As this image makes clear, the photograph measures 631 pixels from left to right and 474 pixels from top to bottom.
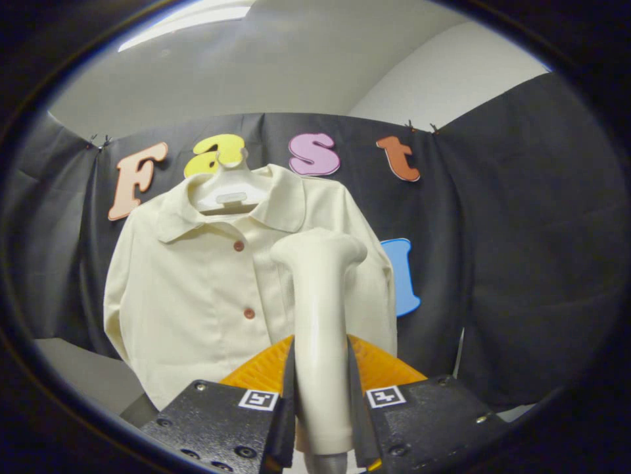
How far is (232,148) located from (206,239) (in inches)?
23.77

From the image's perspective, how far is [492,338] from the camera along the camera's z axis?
0.562 metres

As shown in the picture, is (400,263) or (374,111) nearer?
(400,263)

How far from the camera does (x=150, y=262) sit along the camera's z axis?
235 millimetres

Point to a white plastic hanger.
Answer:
(230, 192)

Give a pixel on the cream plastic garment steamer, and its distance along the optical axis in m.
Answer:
[320, 309], 0.126 m

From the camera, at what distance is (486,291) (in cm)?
64.7

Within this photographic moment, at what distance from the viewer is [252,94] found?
1.539 metres

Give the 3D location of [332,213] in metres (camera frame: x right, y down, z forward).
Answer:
(0.027, -0.042, 0.335)

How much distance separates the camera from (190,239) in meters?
0.261

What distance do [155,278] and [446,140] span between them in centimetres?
132.7

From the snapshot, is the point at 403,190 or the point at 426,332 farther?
the point at 403,190

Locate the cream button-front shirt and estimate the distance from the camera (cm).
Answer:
(195, 289), 23.9 cm

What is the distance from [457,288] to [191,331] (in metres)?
0.854

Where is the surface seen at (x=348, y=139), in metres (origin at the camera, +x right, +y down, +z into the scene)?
(0.141, -0.494, 0.851)

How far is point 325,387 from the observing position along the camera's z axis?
8.5cm

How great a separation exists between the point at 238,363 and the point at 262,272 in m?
0.143

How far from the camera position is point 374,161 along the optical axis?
0.833 meters

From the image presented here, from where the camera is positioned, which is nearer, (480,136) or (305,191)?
(305,191)

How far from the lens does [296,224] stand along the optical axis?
308 millimetres
